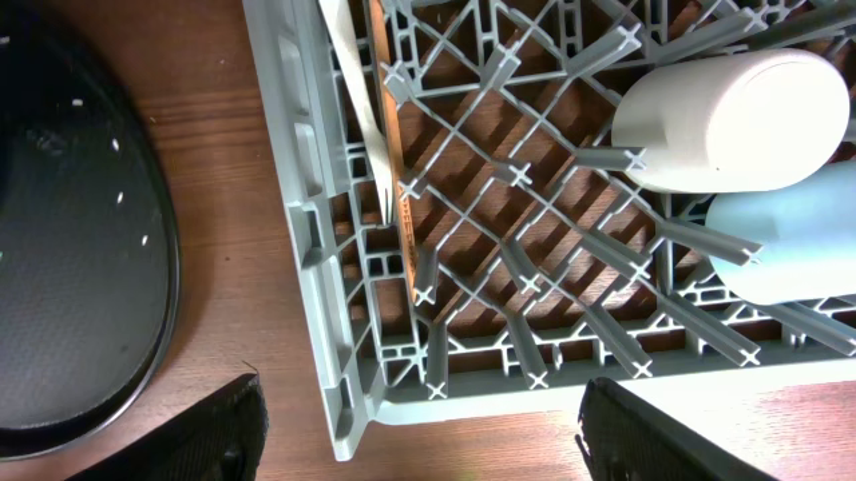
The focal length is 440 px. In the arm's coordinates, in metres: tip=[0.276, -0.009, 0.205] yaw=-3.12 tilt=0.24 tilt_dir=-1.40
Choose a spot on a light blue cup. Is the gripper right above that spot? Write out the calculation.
Light blue cup: pixel (797, 218)
Going straight down, the gripper lands at: (436, 232)
Gap right in the image ≈ 0.178 m
Gap up in the image ≈ 0.025 m
Image right, in the arm's axes = (cos(yaw), sin(yaw)) = (cos(-3.12), sin(-3.12)) = (-1.000, -0.022)
Image up, in the arm's axes = (-sin(yaw), cos(yaw)) = (0.022, -1.000)
Move = gap right * image right + gap up * image up = 0.178 * (-1.000, -0.022) + 0.025 * (0.022, -1.000) = (-0.177, -0.029) m
Goal = tip + move = (0.276, -0.009) + (-0.177, -0.029) = (0.099, -0.038) m
Length of the move = sqrt((-0.177)^2 + (-0.029)^2) = 0.179 m
Lined up (within 0.02 m)? 0.179 >= 0.02, so no
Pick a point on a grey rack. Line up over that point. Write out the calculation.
Grey rack: pixel (388, 381)
Going straight down, the gripper lands at: (436, 232)
Gap right in the image ≈ -0.033 m
Gap up in the image ≈ -0.108 m
Image right, in the arm's axes = (cos(yaw), sin(yaw)) = (cos(-3.12), sin(-3.12)) = (-1.000, -0.022)
Image up, in the arm's axes = (-sin(yaw), cos(yaw)) = (0.022, -1.000)
Move = gap right * image right + gap up * image up = -0.033 * (-1.000, -0.022) + (-0.108) * (0.022, -1.000) = (0.031, 0.109) m
Goal = tip + move = (0.276, -0.009) + (0.031, 0.109) = (0.307, 0.100) m
Length of the move = sqrt(0.031^2 + 0.109^2) = 0.113 m
Already lined up (within 0.02 m)? 0.113 >= 0.02, so no
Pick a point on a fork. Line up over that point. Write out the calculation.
Fork: pixel (355, 86)
Going straight down, the gripper lands at: (436, 232)
Gap right in the image ≈ -0.051 m
Gap up in the image ≈ 0.094 m
Image right, in the arm's axes = (cos(yaw), sin(yaw)) = (cos(-3.12), sin(-3.12)) = (-1.000, -0.022)
Image up, in the arm's axes = (-sin(yaw), cos(yaw)) = (0.022, -1.000)
Move = gap right * image right + gap up * image up = -0.051 * (-1.000, -0.022) + 0.094 * (0.022, -1.000) = (0.053, -0.093) m
Goal = tip + move = (0.276, -0.009) + (0.053, -0.093) = (0.329, -0.102) m
Length of the move = sqrt(0.053^2 + (-0.093)^2) = 0.107 m
Already lined up (within 0.02 m)? 0.107 >= 0.02, so no
